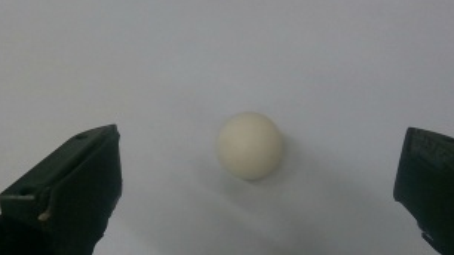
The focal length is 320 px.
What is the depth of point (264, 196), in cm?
20.1
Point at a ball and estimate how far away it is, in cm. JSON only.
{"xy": [249, 146], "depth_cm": 18.0}
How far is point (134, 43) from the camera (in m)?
0.279
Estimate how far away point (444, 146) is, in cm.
7.4
